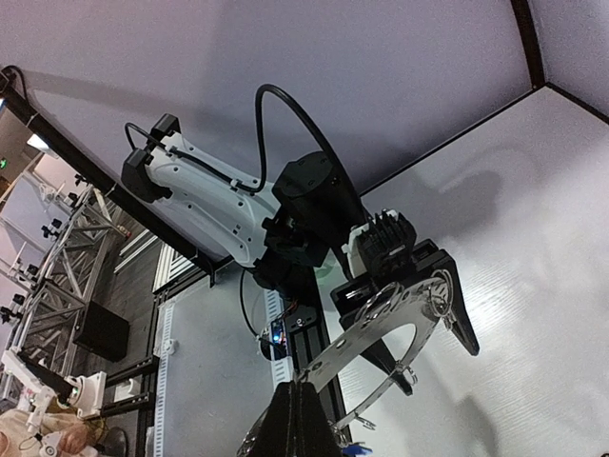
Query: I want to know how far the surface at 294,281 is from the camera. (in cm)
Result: 61.7 centimetres
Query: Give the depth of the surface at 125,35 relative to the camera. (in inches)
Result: 18.8 inches
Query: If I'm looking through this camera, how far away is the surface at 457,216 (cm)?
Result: 54.8 centimetres
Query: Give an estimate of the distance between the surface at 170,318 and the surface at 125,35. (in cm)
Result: 74.2 centimetres
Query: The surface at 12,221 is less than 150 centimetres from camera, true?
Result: no
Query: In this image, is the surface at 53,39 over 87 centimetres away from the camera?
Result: no
